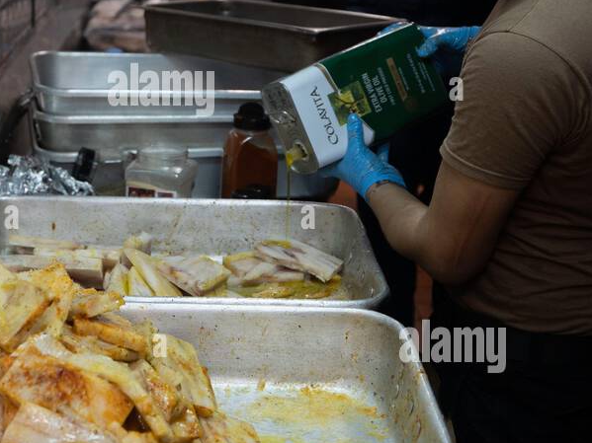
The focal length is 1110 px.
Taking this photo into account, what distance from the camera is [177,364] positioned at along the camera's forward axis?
1711 millimetres

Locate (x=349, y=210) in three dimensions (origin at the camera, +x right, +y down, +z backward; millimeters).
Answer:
(113, -24, -2417)

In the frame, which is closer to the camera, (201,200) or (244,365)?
(244,365)

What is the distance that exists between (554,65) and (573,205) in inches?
10.9

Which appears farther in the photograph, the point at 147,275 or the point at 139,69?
the point at 139,69

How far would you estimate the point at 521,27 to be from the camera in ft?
5.69

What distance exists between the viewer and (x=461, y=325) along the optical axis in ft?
6.89

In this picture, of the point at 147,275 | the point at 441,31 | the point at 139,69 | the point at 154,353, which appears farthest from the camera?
the point at 139,69

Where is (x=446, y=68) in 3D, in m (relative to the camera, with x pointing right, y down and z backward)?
(0.34, -0.35, -2.56)

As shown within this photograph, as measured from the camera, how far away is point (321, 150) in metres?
2.25

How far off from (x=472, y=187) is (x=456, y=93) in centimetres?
41

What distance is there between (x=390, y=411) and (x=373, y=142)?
672mm

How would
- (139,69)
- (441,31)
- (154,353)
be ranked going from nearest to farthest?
(154,353), (441,31), (139,69)

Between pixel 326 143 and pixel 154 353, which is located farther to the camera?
pixel 326 143

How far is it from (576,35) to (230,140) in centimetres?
115

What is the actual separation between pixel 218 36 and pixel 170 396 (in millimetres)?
1823

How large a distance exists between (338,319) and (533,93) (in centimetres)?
51

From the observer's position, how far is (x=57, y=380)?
4.80 ft

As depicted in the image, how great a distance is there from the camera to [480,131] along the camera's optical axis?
5.71 feet

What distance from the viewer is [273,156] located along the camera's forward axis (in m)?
2.68

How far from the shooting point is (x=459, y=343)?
2.10 meters

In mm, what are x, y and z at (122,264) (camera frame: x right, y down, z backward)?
(-340, 86, -2164)

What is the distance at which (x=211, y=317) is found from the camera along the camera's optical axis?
1925 mm
